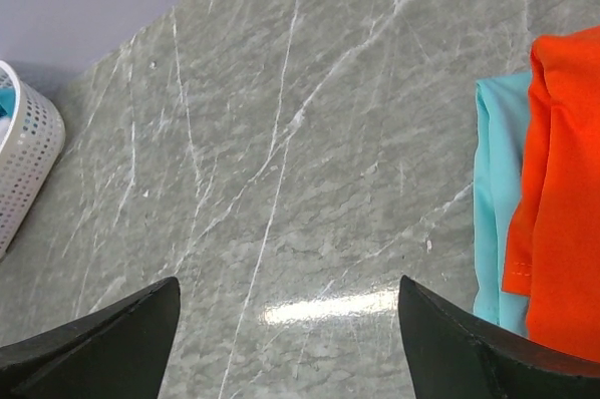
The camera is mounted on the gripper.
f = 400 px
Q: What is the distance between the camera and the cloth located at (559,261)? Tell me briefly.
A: 8.1 inches or so.
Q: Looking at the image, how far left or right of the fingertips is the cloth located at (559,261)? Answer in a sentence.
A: That's 5.5 inches to the right.
